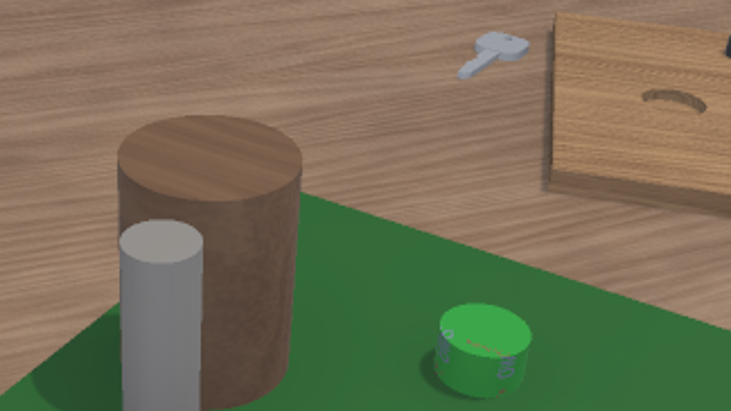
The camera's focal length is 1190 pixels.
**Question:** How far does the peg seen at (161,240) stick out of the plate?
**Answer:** ~5.4 centimeters

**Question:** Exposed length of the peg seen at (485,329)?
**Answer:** ~1.1 centimeters

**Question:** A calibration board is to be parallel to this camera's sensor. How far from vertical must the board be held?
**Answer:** ~30 degrees

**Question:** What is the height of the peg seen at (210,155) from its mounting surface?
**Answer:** ~5.3 centimeters

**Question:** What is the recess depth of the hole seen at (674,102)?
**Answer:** ~0.5 centimeters

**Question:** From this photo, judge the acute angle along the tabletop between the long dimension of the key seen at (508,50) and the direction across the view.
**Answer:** ~59 degrees

